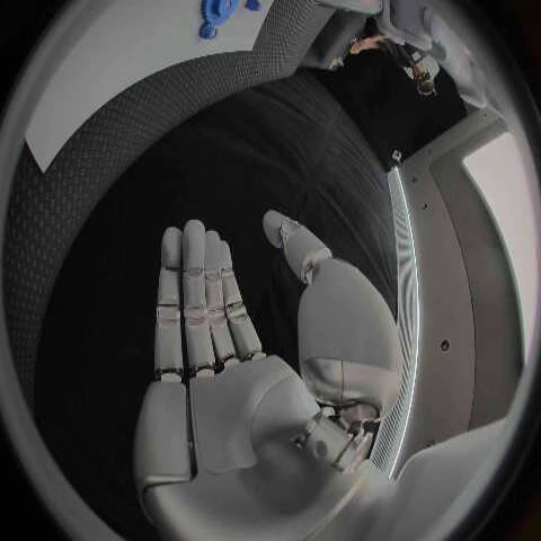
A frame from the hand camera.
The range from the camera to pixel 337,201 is 1.058 metres.
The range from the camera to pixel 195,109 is 0.220 metres.
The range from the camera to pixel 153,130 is 0.164 metres.
